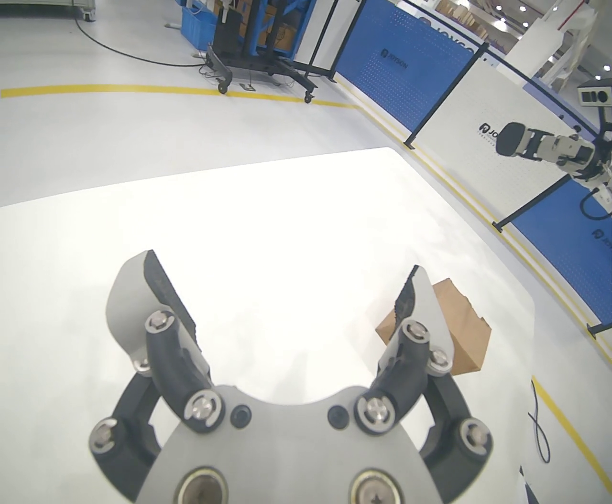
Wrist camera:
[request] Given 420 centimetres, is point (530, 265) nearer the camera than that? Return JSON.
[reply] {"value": true}
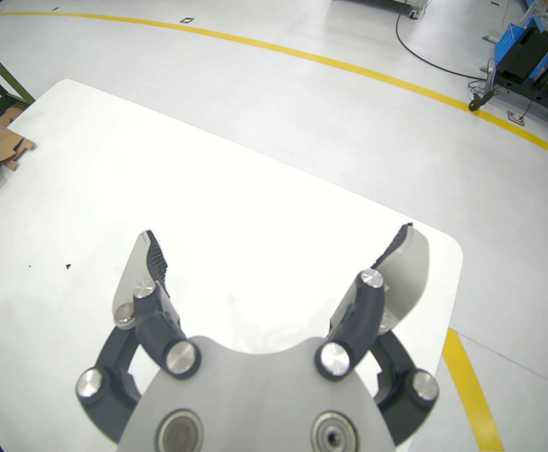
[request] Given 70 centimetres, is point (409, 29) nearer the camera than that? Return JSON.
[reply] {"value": false}
